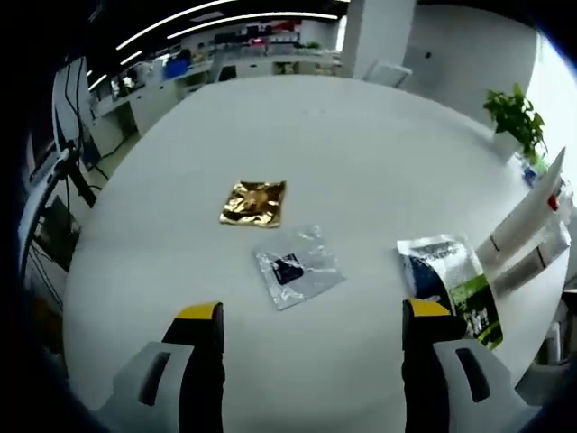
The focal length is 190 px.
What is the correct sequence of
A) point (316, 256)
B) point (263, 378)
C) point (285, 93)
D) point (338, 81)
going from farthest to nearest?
point (338, 81) → point (285, 93) → point (316, 256) → point (263, 378)

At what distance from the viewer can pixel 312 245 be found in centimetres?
17.4

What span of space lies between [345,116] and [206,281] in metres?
0.40

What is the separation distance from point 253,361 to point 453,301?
0.616ft

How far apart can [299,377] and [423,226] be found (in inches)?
7.84

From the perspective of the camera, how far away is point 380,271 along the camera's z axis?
0.16 meters

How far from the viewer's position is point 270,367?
108mm

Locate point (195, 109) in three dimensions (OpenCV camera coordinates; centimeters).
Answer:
(-32.6, -32.6, 41.3)

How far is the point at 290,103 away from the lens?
413 mm

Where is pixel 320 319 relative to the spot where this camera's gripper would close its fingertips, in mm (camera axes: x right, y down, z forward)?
(13, 25, 10)

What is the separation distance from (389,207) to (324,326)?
150mm

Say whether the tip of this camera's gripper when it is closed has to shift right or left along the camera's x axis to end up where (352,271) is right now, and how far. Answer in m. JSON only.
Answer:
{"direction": "right", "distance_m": 0.042}

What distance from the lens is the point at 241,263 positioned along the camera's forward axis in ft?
0.52

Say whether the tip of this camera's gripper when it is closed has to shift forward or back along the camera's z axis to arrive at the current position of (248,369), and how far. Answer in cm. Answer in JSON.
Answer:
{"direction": "back", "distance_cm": 1.9}

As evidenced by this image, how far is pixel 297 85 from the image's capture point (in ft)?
1.85

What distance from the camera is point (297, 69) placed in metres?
3.14

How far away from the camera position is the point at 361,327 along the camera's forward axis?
0.429 ft

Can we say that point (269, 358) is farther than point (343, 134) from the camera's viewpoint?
No

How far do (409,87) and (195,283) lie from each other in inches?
137.45

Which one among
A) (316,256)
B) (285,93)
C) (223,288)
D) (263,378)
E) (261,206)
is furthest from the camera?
(285,93)

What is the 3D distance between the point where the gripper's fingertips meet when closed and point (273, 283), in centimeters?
3.6

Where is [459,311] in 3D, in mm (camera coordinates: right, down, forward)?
(150, 88, 128)

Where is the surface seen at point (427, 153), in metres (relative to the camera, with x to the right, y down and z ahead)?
(0.242, -0.137, 0.312)

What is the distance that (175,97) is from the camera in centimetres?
145.0

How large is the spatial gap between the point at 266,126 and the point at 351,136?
0.16m

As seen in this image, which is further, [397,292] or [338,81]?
[338,81]

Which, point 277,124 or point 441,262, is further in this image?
point 277,124
